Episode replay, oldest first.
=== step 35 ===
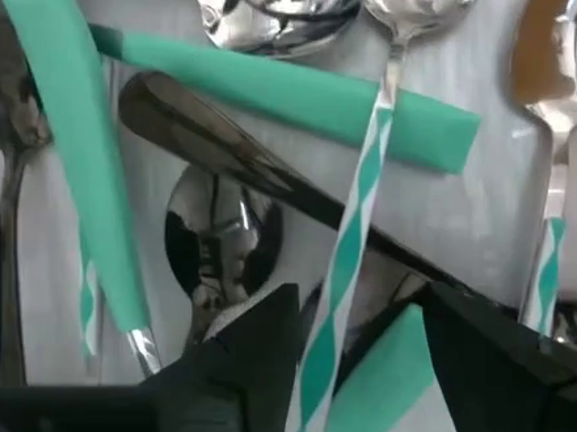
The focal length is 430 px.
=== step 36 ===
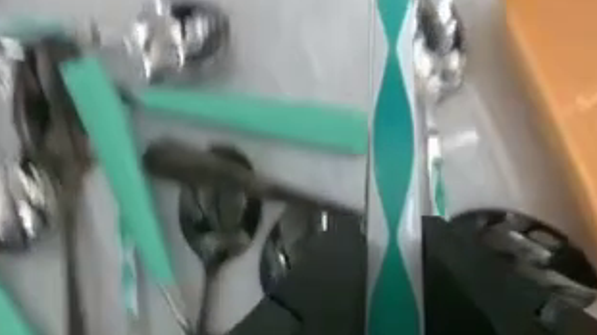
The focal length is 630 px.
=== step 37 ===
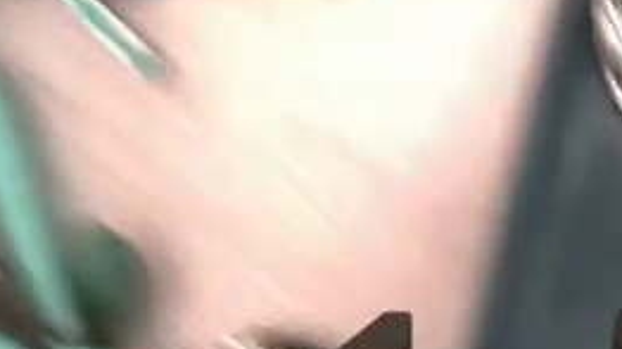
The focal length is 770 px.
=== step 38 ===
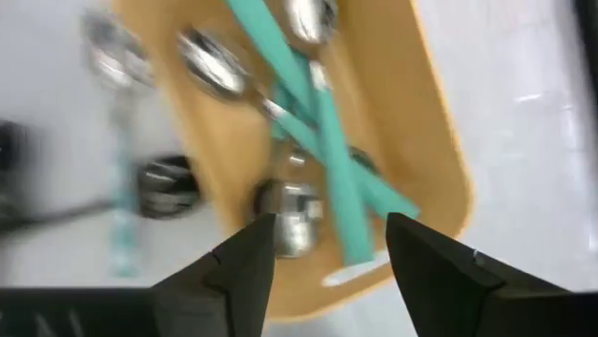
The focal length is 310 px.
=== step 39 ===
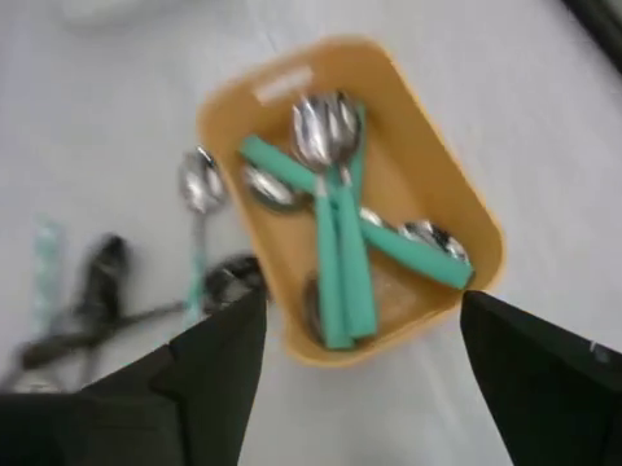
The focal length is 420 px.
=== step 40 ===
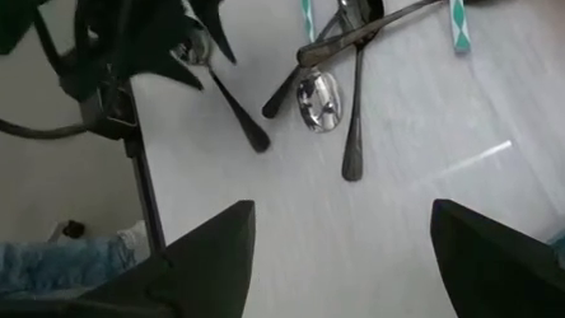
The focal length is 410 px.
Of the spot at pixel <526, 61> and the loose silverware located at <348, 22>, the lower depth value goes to the spot at pixel <526, 61>.
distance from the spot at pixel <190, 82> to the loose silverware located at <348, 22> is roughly 15.0 cm
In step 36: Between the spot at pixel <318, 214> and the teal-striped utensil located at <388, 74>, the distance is 19.1 cm.
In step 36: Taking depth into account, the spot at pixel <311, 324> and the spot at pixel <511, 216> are 22.0 cm apart.
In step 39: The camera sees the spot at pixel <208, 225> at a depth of 34.4 cm.
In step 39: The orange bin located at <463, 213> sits 26.8 cm from the camera.
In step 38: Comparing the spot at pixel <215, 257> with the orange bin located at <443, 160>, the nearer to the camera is the spot at pixel <215, 257>.
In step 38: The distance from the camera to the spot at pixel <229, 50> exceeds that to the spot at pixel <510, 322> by 14.6 cm.
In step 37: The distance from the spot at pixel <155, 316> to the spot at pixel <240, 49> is 10.6 cm.
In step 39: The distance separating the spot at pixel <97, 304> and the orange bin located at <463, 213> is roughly 27.1 cm.
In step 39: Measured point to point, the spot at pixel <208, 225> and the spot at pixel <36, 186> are 16.3 cm apart.
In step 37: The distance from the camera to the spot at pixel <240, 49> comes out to 29.3 cm.
